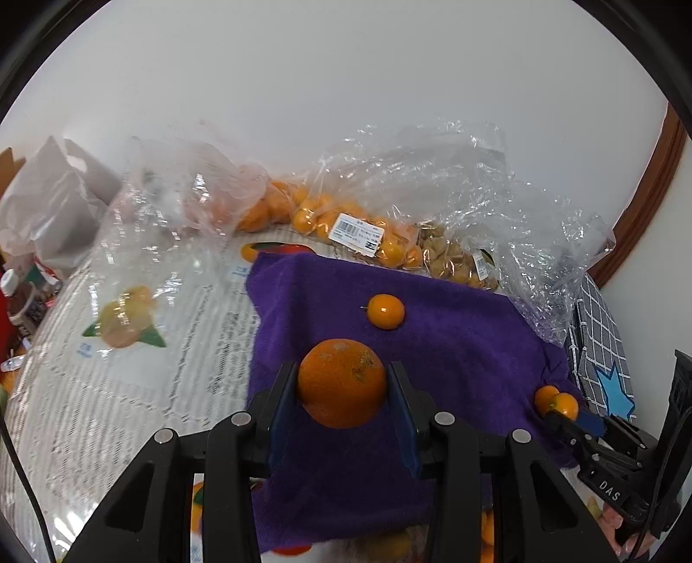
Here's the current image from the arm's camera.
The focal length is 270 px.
Q: How far apart are the large blemished orange at pixel (341, 382) and the purple cloth at pixel (454, 367) in real space, point to point, in meters?
A: 0.168
Q: Is it the large blemished orange at pixel (341, 382) or the spot at pixel (485, 338) that's farther from the camera?
A: spot at pixel (485, 338)
Q: Could you figure out which of the spot at pixel (350, 192) and the purple cloth at pixel (454, 367) is farther away?
A: spot at pixel (350, 192)
Q: Find the depth of the spot at pixel (430, 356). (Unit: meters)
A: 0.233
